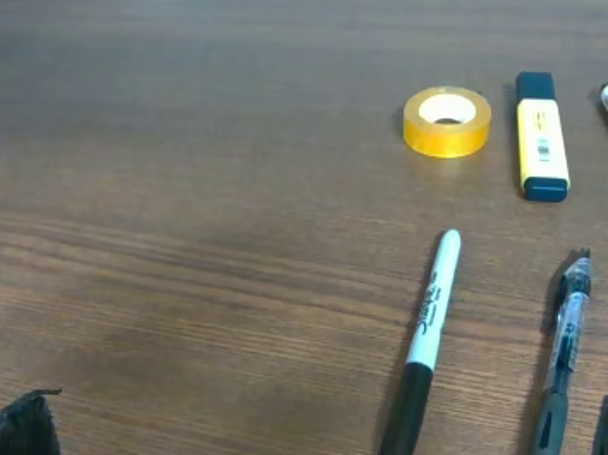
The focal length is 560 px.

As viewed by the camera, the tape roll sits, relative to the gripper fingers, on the right.
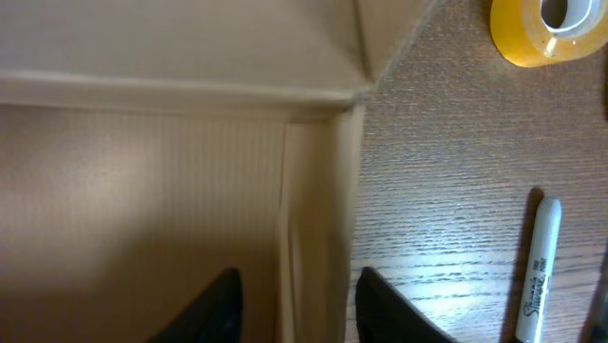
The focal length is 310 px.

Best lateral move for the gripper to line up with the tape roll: right.
